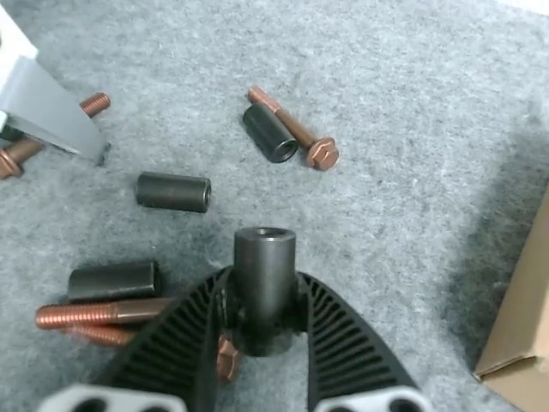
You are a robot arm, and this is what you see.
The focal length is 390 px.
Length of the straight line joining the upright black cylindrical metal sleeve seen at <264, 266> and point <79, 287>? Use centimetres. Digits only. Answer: 8.7
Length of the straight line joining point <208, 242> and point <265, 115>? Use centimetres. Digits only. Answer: 7.9
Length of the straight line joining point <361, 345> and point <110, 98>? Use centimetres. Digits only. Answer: 21.1
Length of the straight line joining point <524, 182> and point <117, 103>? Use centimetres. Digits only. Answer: 24.3
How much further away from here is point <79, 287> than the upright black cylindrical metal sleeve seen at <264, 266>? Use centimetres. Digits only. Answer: 4.1
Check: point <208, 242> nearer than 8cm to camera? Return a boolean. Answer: False
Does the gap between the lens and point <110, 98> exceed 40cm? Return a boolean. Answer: False
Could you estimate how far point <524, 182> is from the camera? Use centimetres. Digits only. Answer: 22.6
